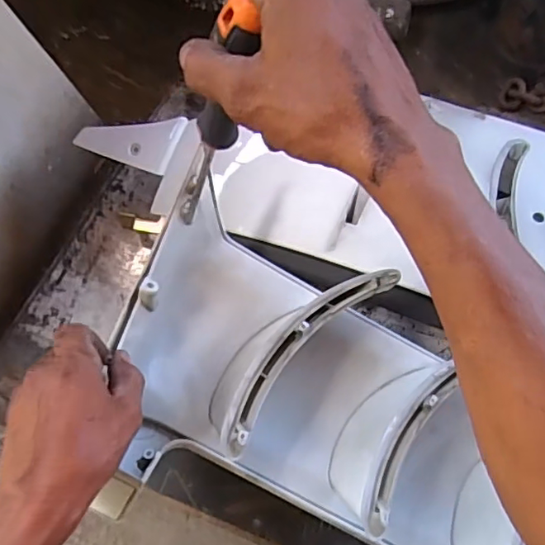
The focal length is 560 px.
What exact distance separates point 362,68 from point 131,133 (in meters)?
0.423

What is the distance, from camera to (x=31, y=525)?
0.348 m

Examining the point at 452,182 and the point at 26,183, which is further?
the point at 26,183

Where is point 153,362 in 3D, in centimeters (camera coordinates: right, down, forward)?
(-10.5, 8.1, 51.7)

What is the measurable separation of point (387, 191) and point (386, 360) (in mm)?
318

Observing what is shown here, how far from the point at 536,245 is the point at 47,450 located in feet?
1.522

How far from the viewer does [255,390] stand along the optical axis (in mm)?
479

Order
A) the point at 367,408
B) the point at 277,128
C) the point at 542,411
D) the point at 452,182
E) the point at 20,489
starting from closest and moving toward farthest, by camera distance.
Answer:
1. the point at 542,411
2. the point at 452,182
3. the point at 277,128
4. the point at 20,489
5. the point at 367,408

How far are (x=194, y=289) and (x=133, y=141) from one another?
0.193 metres

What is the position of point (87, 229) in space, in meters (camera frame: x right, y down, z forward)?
(-0.205, -0.047, 0.666)

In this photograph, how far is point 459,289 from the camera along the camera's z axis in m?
0.237

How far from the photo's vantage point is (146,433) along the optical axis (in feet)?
1.660

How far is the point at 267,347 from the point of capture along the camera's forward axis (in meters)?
0.493

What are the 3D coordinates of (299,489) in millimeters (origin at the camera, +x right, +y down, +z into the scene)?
(25, 197, 499)

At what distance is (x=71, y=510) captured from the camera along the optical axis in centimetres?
36.5

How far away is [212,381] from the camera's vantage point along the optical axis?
0.528 metres

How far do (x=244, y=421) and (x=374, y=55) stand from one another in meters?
0.315

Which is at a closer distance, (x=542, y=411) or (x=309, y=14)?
(x=542, y=411)

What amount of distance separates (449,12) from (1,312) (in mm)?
735

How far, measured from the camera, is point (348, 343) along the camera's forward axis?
54.4cm

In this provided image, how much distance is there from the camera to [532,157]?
23.68 inches

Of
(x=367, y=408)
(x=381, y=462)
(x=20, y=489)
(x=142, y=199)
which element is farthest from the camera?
(x=142, y=199)
